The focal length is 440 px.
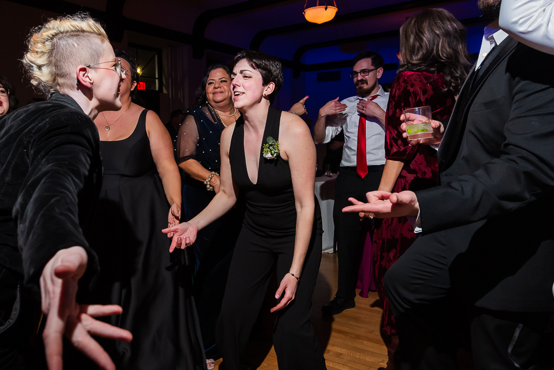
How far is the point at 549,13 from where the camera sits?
1.19m

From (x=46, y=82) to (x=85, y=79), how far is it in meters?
0.16

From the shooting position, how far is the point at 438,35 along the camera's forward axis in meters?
2.25

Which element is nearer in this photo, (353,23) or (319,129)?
(319,129)

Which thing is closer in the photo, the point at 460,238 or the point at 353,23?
the point at 460,238

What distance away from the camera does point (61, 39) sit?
131cm

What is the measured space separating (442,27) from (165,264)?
1791 mm

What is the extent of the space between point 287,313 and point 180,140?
161cm

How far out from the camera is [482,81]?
143 centimetres

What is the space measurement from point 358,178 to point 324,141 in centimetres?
80

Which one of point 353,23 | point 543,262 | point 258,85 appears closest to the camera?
point 543,262

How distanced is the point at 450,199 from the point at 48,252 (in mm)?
971

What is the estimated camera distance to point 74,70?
1.28m

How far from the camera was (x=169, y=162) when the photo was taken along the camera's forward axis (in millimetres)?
2259

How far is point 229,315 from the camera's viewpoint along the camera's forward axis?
2.06 m

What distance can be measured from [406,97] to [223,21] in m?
9.98

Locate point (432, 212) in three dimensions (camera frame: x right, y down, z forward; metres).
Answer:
(0.38, 0.07, 1.21)

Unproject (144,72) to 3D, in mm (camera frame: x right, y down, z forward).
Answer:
(-2945, -2481, 9319)

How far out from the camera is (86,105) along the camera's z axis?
1.31 meters

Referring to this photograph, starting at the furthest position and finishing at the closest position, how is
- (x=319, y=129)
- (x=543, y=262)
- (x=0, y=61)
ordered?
(x=0, y=61), (x=319, y=129), (x=543, y=262)

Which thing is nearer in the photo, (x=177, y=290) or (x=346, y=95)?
(x=177, y=290)

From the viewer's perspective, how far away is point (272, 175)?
79.1 inches

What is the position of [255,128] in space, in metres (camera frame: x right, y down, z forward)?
(-0.12, -0.27, 2.11)
